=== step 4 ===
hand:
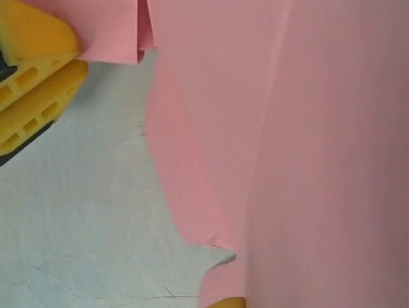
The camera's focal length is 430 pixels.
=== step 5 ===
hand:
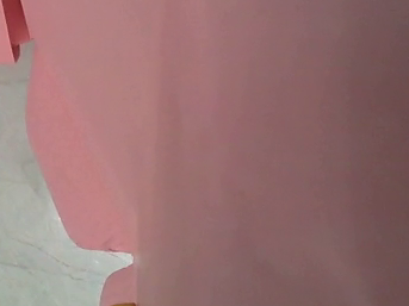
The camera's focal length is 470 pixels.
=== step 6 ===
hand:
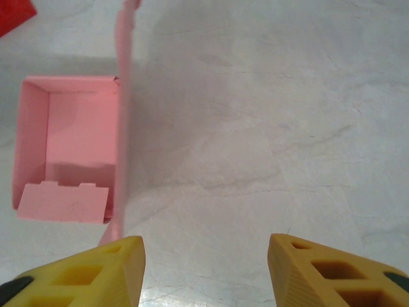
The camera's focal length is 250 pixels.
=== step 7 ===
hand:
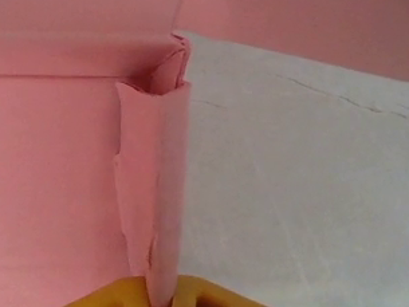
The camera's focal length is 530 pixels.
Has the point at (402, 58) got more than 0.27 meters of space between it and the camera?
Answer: no
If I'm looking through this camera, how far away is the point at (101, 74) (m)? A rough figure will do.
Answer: 0.11
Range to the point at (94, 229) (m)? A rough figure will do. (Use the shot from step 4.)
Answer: 0.25
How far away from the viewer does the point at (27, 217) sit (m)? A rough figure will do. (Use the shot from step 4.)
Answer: 0.32
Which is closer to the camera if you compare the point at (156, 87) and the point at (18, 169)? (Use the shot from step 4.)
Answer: point at (156, 87)
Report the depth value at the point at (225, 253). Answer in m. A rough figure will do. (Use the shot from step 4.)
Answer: 0.18
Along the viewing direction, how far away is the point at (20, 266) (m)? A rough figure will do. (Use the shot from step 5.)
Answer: 0.24
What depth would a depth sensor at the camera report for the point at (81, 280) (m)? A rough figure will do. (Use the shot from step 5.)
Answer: 0.23
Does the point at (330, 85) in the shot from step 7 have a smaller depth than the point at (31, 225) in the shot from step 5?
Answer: yes
